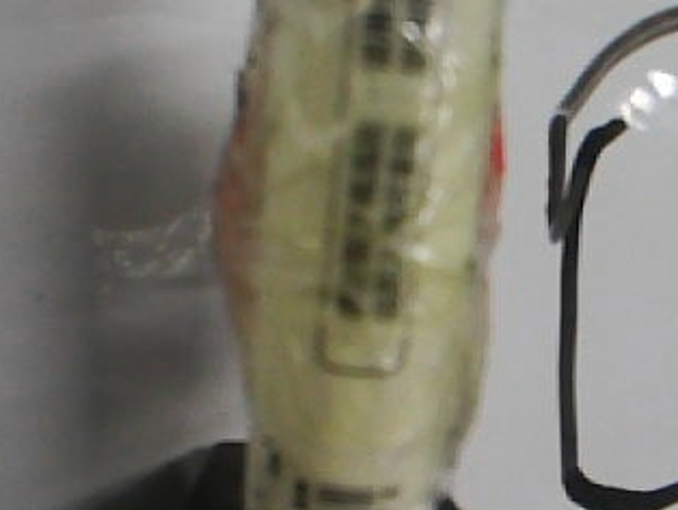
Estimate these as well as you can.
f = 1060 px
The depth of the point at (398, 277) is 6.6 centimetres.
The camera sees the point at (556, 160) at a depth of 14.1 centimetres.
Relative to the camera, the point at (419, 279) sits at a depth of 6.6 centimetres.
